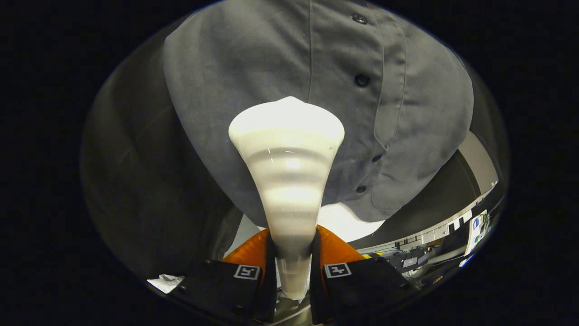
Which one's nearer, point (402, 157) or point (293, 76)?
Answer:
point (293, 76)
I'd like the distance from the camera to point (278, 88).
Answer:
100 millimeters
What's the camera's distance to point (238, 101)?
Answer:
105 millimeters
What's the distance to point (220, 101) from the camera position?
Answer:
104 millimeters
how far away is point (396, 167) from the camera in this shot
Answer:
151 millimeters
